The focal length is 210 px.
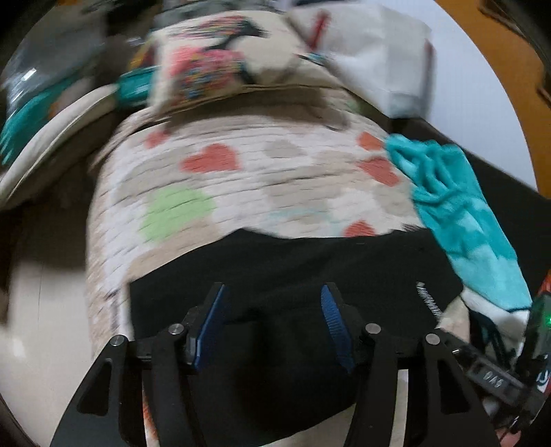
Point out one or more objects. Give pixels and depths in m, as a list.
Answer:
- patterned pillow (206, 69): 0.273 m
- cream quilt (212, 193): 0.276 m

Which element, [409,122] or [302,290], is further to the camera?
[409,122]

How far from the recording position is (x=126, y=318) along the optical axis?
16.9 cm

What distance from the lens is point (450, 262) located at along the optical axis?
0.23 metres

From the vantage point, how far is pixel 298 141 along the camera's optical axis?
37.8 centimetres

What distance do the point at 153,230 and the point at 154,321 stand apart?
116mm

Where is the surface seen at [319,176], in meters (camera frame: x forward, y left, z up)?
(0.336, -0.074, 0.090)

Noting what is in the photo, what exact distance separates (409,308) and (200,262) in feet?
0.79

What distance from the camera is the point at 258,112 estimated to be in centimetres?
38.1

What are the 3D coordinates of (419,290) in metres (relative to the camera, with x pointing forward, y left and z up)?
(0.213, -0.183, -0.075)

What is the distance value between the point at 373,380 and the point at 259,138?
1.262ft

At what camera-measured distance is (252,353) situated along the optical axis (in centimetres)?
15.7

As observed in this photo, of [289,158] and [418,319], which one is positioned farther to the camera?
[289,158]

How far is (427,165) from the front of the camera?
330 millimetres

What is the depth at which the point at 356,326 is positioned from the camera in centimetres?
7.7

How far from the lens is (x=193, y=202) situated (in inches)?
10.24

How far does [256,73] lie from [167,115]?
17.4 cm

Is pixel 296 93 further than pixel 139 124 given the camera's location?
Yes
